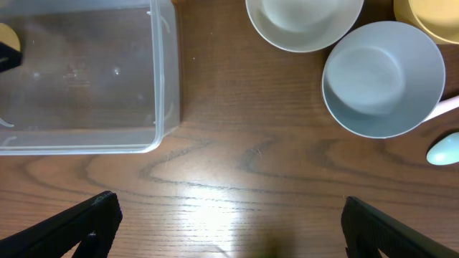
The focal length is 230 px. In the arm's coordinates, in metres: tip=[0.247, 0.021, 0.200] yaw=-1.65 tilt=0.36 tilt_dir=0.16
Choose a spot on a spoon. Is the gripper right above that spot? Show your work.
Spoon: pixel (445, 151)
Going straight down, the gripper lands at: (242, 141)
Offset right in the picture ≈ 0.241 m
Offset up in the picture ≈ -0.007 m
Picture right, in the arm's axes = (cos(yaw), sin(yaw)) = (cos(-1.65), sin(-1.65)) = (-0.079, -0.997)
Picture up, in the arm's axes = (-sin(yaw), cos(yaw)) = (0.997, -0.079)
Move = offset right · picture right + offset up · picture up = 0.241 · (-0.079, -0.997) + (-0.007) · (0.997, -0.079) = (-0.026, -0.240) m
New position = tip + move = (0.247, 0.021) + (-0.026, -0.240) = (0.221, -0.219) m
Distance to move = √((-0.026)² + (-0.240)²) = 0.241 m
Lined up (within 0.02 m)? 0.241 ≥ 0.02, so no
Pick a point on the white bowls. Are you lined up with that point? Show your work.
White bowls: pixel (383, 79)
Going straight down, the gripper lands at: (242, 141)
Offset right in the picture ≈ 0.169 m
Offset up in the picture ≈ 0.078 m
Picture right, in the arm's axes = (cos(yaw), sin(yaw)) = (cos(-1.65), sin(-1.65)) = (-0.079, -0.997)
Picture up, in the arm's axes = (-sin(yaw), cos(yaw)) = (0.997, -0.079)
Move = offset right · picture right + offset up · picture up = 0.169 · (-0.079, -0.997) + 0.078 · (0.997, -0.079) = (0.064, -0.175) m
New position = tip + move = (0.247, 0.021) + (0.064, -0.175) = (0.311, -0.154) m
Distance to move = √(0.064² + (-0.175)²) = 0.186 m
Lined up (within 0.02 m)? 0.186 ≥ 0.02, so no
